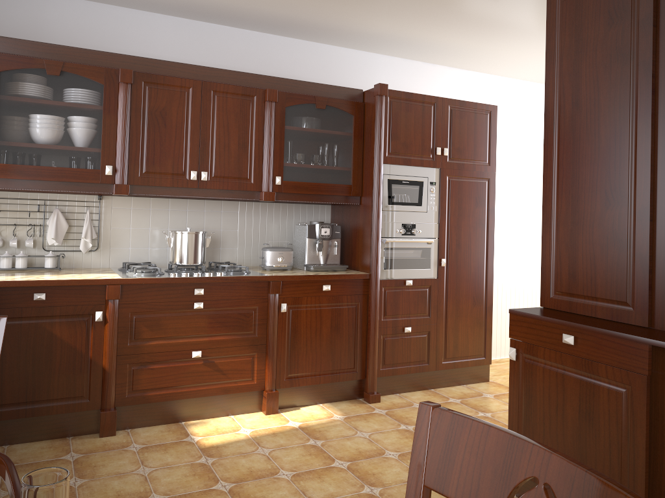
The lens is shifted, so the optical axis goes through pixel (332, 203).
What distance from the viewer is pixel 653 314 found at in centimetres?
207

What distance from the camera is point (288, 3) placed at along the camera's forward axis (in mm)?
3449

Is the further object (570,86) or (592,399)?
(570,86)

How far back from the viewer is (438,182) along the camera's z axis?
3.98 m

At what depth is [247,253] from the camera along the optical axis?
3946 millimetres

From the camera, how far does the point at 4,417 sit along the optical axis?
2780 millimetres

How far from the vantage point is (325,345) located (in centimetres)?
357

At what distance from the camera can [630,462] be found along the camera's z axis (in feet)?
6.30

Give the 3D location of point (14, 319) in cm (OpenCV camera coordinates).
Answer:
(-156, 57, 281)

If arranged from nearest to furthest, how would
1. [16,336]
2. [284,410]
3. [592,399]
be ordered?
[592,399] < [16,336] < [284,410]

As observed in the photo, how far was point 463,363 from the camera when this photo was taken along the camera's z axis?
13.3 ft

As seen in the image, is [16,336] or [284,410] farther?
[284,410]

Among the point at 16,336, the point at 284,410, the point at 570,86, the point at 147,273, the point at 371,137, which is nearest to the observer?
the point at 570,86

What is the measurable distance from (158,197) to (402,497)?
2175mm

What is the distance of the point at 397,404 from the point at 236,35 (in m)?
2.66

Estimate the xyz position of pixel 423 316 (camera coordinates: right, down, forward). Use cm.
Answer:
(62, 77, 391)

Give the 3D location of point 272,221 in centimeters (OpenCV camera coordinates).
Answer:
(-42, 13, 403)

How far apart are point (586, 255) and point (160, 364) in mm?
2221

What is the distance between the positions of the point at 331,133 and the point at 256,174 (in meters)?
0.59

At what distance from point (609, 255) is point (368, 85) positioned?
2.57 m

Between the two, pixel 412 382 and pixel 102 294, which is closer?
pixel 102 294

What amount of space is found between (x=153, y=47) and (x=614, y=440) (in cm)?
327

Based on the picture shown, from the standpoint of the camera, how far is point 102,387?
297 cm
